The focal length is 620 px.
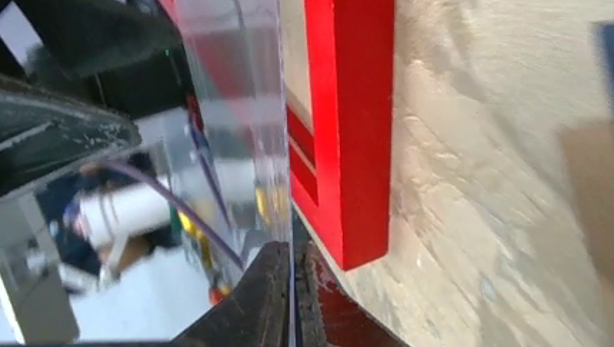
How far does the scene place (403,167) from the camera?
0.693 feet

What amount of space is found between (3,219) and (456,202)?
4.089 ft

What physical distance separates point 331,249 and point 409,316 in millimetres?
42

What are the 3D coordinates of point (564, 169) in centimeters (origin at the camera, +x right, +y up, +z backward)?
(5.6, 0.1, -13.5)

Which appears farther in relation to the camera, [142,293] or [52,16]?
[142,293]

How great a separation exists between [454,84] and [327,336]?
98mm

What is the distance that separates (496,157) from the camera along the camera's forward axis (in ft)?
0.518

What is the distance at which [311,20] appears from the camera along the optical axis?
0.186 m

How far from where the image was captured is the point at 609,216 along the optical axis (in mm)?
127

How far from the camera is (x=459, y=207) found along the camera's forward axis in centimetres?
18.5

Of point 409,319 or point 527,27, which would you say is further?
point 409,319

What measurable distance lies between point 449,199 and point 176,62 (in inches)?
15.01

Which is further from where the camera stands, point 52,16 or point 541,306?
point 52,16

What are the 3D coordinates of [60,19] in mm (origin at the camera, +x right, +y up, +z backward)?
(-132, 83, -327)

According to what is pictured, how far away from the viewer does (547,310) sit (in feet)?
0.524

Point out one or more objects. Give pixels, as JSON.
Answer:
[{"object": "clear pane", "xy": [242, 10]}]

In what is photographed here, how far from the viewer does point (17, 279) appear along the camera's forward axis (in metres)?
1.282

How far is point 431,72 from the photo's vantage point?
17.3cm
